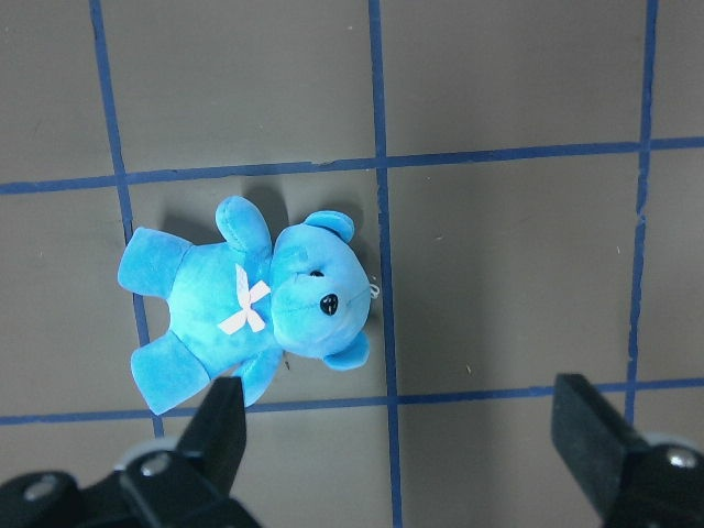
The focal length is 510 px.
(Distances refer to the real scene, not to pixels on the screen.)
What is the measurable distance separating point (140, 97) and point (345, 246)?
8.93 inches

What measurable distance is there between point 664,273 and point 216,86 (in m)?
0.448

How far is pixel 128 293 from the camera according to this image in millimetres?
478

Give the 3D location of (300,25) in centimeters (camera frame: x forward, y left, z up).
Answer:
(44.3, 4.9, 20.7)

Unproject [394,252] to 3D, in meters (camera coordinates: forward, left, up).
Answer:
(0.472, -0.035, 0.010)

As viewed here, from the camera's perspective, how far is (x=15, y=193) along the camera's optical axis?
18.22 inches

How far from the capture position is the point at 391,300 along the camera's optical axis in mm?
478

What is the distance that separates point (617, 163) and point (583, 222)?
6.1 centimetres

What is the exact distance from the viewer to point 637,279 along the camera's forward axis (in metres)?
0.479

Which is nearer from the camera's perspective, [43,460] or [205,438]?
[205,438]

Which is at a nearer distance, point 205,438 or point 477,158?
point 205,438

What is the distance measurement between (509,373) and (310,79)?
33.0 centimetres

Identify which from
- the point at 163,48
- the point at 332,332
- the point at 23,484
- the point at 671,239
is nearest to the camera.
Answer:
the point at 23,484

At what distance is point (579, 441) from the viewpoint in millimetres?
127

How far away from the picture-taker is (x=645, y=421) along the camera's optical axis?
19.63 inches

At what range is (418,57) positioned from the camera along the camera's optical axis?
44.8cm

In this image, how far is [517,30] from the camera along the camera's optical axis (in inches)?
17.54

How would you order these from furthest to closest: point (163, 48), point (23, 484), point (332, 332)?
1. point (163, 48)
2. point (332, 332)
3. point (23, 484)

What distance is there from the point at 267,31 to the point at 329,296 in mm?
239

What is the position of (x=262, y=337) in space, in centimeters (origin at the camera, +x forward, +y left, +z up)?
(42.4, 7.9, -6.2)

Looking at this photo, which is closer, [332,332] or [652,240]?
[332,332]

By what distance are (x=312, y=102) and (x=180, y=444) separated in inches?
15.26

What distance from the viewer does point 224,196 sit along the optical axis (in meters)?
0.463
